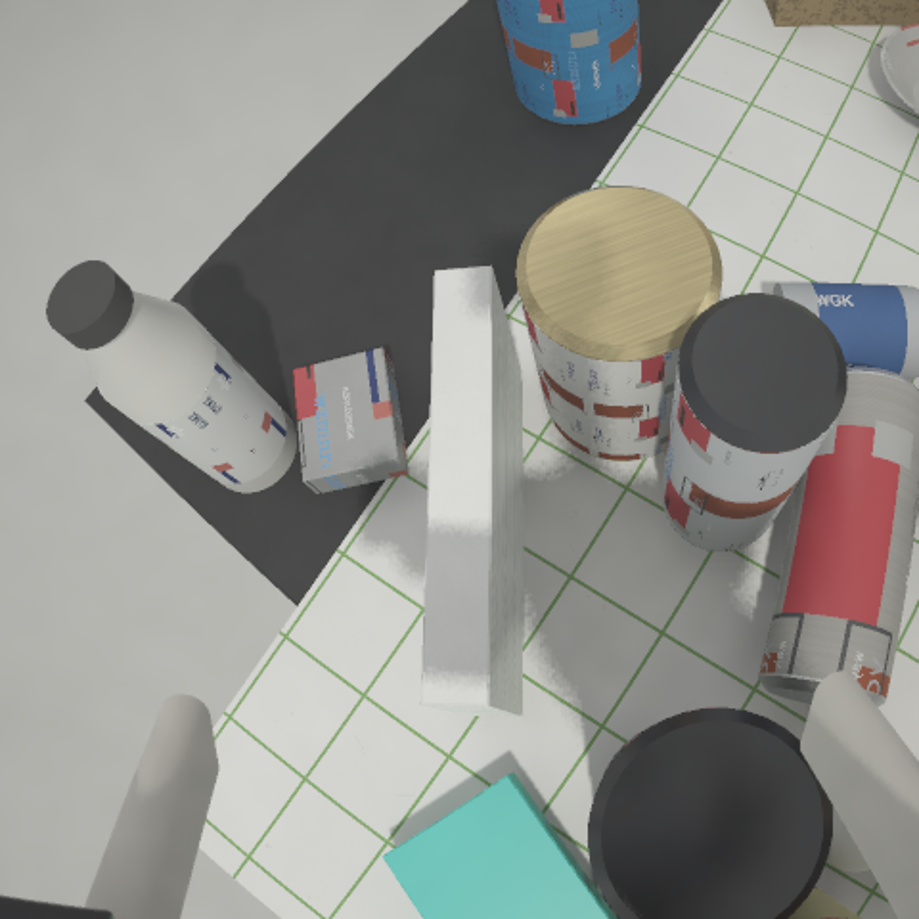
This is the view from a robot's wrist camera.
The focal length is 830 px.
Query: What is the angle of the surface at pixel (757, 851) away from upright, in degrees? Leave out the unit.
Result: 90
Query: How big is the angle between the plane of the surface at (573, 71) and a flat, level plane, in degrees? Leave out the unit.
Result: 90
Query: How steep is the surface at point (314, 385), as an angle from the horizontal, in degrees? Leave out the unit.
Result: 0
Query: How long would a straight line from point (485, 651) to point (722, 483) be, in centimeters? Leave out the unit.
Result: 9.5
